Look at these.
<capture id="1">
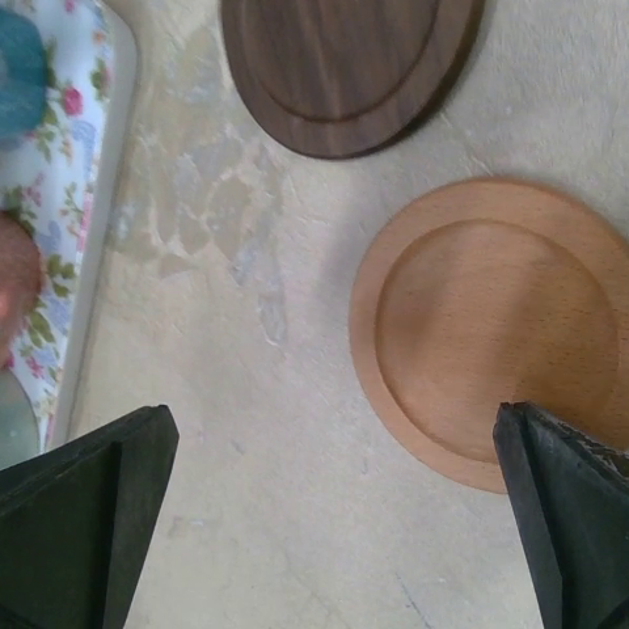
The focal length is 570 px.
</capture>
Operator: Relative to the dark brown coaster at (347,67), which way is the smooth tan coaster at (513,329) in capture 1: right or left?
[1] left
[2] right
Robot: [2] right
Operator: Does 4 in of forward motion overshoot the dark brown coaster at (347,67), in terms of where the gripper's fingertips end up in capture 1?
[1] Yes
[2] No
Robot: [1] Yes
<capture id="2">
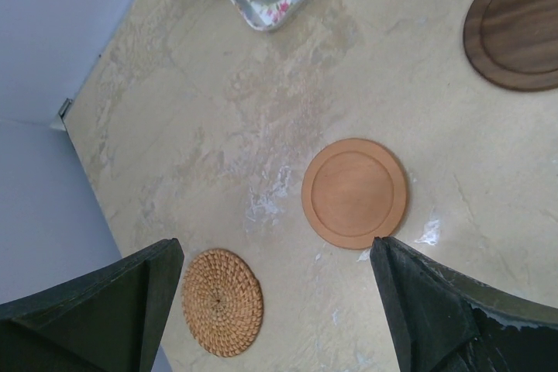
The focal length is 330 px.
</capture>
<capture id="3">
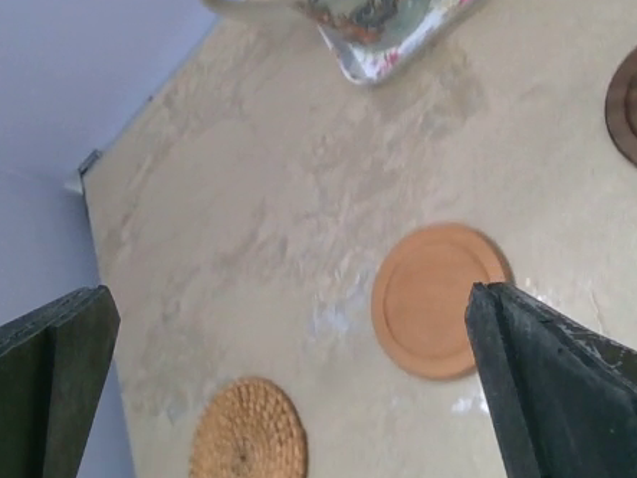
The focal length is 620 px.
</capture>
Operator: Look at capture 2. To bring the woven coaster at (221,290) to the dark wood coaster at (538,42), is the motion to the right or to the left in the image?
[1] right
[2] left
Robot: [1] right
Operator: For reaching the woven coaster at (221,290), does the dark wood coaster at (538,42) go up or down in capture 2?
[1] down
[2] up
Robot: [1] down
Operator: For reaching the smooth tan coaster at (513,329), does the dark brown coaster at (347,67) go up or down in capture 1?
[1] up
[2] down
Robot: [2] down
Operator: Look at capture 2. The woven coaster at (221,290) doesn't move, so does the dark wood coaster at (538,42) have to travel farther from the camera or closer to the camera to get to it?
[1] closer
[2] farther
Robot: [2] farther
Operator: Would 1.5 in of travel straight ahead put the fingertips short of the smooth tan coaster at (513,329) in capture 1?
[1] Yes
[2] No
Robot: [2] No
